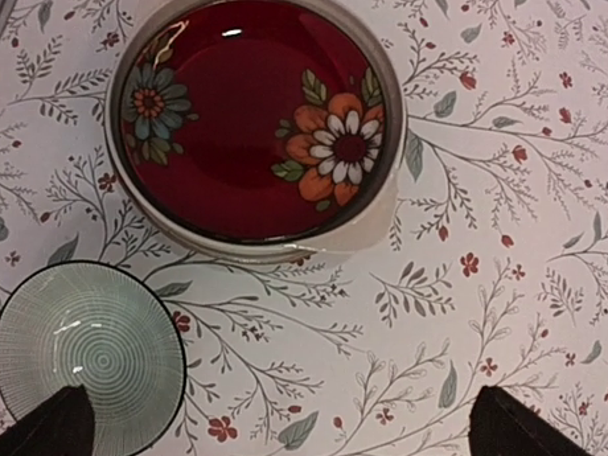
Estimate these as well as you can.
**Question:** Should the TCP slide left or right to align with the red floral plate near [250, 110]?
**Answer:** It's left for the red floral plate.

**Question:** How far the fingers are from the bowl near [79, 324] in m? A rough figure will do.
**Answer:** Around 0.20 metres to the bowl near [79, 324].

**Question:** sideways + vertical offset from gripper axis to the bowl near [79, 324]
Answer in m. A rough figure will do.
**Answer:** You'd move 0.12 metres to the left and 0.10 metres down.

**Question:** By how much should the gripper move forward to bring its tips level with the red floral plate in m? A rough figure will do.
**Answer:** 0.20 metres ahead.

